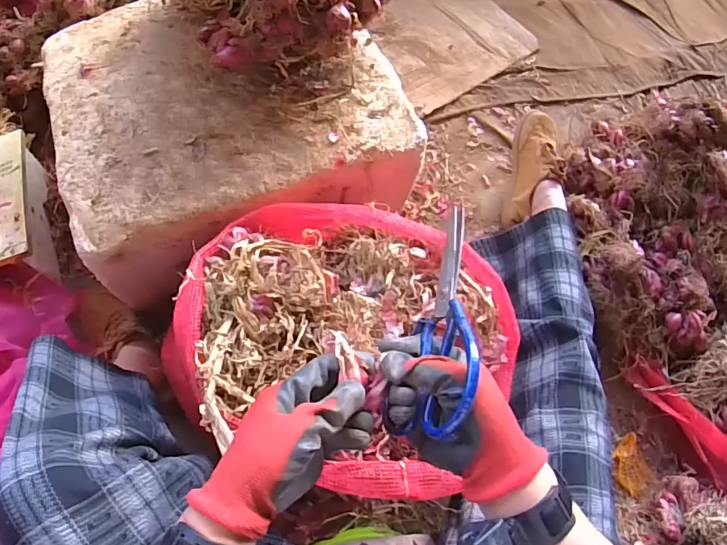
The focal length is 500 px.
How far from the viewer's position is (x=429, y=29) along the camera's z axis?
1.060 m

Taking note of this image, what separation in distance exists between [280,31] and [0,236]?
494mm

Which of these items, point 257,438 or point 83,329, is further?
point 83,329

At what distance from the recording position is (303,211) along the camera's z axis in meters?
0.538

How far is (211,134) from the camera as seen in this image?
55.2 cm

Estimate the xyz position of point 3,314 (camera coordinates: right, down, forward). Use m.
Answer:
(-0.522, 0.053, 0.595)

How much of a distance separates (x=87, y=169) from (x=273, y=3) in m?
0.290

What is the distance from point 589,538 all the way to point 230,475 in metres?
0.262

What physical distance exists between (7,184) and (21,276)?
147 millimetres

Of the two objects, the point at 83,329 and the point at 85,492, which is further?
the point at 83,329

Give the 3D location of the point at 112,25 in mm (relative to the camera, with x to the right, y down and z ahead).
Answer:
(-341, -367, 592)

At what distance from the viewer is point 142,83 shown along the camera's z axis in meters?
0.564

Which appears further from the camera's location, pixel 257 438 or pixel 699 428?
pixel 699 428

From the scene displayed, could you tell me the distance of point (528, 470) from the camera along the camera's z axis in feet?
1.052

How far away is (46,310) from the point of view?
0.664 metres

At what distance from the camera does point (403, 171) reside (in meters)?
0.634

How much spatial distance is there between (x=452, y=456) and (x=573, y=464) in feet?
0.718

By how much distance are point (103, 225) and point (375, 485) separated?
1.317 feet

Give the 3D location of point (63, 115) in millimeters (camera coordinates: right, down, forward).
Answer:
(-373, -212, 538)

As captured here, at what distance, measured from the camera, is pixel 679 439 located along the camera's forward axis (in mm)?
840

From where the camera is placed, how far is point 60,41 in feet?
1.888
